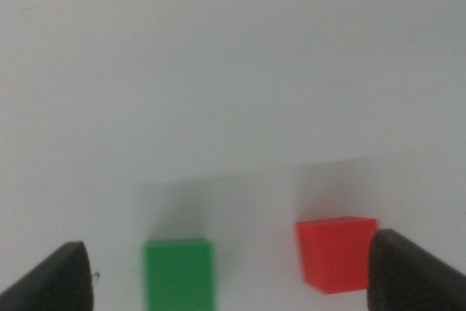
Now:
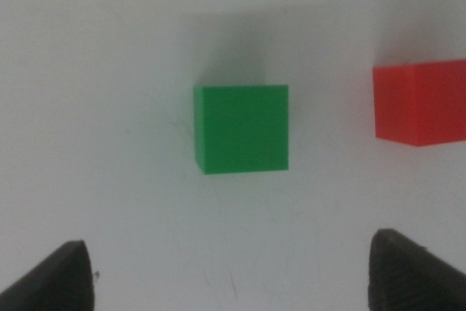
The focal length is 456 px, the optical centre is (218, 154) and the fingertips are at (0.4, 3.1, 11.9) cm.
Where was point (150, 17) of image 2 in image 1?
[111, 188]
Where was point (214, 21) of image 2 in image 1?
[162, 190]
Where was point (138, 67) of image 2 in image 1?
[100, 227]
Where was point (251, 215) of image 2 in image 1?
out of view
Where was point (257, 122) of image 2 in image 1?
[189, 274]
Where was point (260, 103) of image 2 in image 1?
[191, 258]
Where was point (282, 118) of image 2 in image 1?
[210, 270]
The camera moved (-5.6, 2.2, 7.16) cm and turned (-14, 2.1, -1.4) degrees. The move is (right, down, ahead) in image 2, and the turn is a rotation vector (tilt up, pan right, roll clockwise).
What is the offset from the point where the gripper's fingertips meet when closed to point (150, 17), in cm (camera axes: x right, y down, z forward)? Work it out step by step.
Match in image 1: (111, 188)
Lens distortion: small
With the camera's turn undone = (111, 188) rotated by (14, -2.1, 1.4) degrees = (92, 73)
Parallax in x = 92 − 150 = -58 px
Pixels from centre = 92 − 218 = -126 px
Depth = (focal length × move right − pixels from centre × move ahead) ÷ parallax = (456 × (-5.6) − (-126) × 7.16) ÷ (-58) = (-2553.6 − (-902.16)) ÷ (-58) = -1651.44 ÷ (-58) = 28.5 cm
Right of the camera = (x − centre x) × depth ÷ focal length = (150 − 218) × 28.5 ÷ 456 = -4.2 cm
Down from the camera = (y − centre y) × depth ÷ focal length = (17 − 154) × 28.5 ÷ 456 = -8.6 cm
From the fingertips = (right, down, depth) − fingertips = (-4.2, -8.6, 28.5) − (0.4, 3.1, 11.9) = (-4.6, -11.7, 16.6) cm
Would the fingertips close on that exact spot? no
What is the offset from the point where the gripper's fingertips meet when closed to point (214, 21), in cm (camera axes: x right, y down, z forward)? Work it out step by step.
Match in image 1: (162, 190)
Lens distortion: small
With the camera's turn undone = (162, 190) rotated by (14, -2.1, 1.4) degrees = (145, 76)
Parallax in x = 145 − 214 = -69 px
Pixels from centre = 145 − 218 = -73 px
Depth = (focal length × move right − pixels from centre × move ahead) ÷ parallax = (456 × (-5.6) − (-73) × 7.16) ÷ (-69) = (-2553.6 − (-522.68)) ÷ (-69) = -2030.92 ÷ (-69) = 29.4 cm
Right of the camera = (x − centre x) × depth ÷ focal length = (214 − 218) × 29.4 ÷ 456 = -0.3 cm
Down from the camera = (y − centre y) × depth ÷ focal length = (21 − 154) × 29.4 ÷ 456 = -8.6 cm
From the fingertips = (right, down, depth) − fingertips = (-0.3, -8.6, 29.4) − (0.4, 3.1, 11.9) = (-0.7, -11.7, 17.5) cm
Would the fingertips close on that exact spot? no
